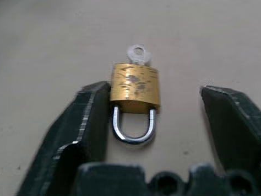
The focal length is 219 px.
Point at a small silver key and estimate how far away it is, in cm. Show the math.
Pixel: (137, 54)
Edges: (126, 53), (151, 56)
Apparent size = √((151 - 126)² + (56 - 53)²) = 25 px
Physical size ≈ 1.5 cm
Depth = focal length · physical size / apparent size = 219 · 1.5 / 25 = 13.1 cm
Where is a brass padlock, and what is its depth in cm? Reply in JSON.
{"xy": [134, 85], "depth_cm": 10.4}
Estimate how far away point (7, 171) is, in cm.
8.3
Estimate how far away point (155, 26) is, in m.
0.15
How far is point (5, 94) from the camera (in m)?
0.10
